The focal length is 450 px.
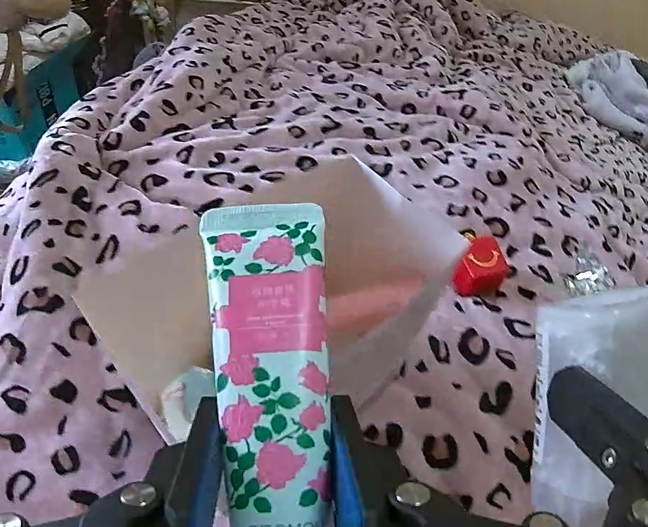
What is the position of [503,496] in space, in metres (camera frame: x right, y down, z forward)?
(0.156, 0.190, 0.318)

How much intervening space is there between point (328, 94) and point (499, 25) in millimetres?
732

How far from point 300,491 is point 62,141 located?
55.8 cm

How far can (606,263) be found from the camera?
522 mm

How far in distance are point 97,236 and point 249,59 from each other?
518 millimetres

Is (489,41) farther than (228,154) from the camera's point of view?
Yes

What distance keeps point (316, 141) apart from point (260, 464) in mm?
563

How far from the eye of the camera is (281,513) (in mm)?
89

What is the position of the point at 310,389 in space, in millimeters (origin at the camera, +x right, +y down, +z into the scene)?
(-3, 30, 103)

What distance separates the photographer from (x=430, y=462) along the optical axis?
339mm

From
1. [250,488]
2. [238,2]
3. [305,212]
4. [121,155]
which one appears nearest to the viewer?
[250,488]

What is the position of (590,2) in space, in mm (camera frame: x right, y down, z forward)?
(1064, -1022, 1298)

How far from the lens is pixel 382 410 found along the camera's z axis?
36.5 centimetres

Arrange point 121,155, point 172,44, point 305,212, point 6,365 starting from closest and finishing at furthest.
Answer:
1. point 305,212
2. point 6,365
3. point 121,155
4. point 172,44

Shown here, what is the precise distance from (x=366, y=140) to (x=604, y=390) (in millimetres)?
565

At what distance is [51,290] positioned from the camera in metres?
0.370

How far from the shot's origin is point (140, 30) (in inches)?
50.68

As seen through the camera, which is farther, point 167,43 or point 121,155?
point 167,43

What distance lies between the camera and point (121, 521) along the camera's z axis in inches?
2.39

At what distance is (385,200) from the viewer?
283mm

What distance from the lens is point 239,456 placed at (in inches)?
3.72

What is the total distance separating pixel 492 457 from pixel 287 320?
0.315 meters

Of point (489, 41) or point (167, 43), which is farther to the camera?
point (167, 43)
